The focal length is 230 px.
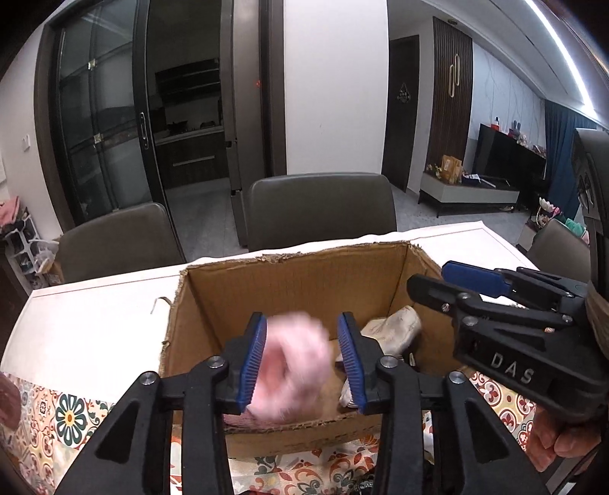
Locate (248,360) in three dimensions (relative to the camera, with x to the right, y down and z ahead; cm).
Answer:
(-2.1, 4.0, 8.4)

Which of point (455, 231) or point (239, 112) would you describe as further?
point (239, 112)

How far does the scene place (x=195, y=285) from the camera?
0.205 metres

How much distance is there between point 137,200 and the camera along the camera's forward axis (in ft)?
3.876

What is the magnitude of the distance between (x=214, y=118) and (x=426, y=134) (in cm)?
269.7

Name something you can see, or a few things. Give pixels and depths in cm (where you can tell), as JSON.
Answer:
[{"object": "blurred pink fluffy headband", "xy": [293, 374]}, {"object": "cardboard box", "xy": [289, 281], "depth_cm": 22.5}]

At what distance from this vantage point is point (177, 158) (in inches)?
101.77

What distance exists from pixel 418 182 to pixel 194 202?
104.10 inches

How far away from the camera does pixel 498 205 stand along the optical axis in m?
2.291

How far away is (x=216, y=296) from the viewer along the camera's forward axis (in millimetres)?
217

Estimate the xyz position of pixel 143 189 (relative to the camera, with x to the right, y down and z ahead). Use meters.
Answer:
(-0.986, -0.432, 1.166)

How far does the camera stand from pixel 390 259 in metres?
0.235

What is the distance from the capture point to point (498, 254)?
45.6cm

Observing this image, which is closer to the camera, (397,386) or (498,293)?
(397,386)

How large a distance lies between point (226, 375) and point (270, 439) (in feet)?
0.221

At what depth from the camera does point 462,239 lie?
1.675ft

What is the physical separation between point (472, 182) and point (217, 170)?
317.6 centimetres

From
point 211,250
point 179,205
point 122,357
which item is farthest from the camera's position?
point 179,205
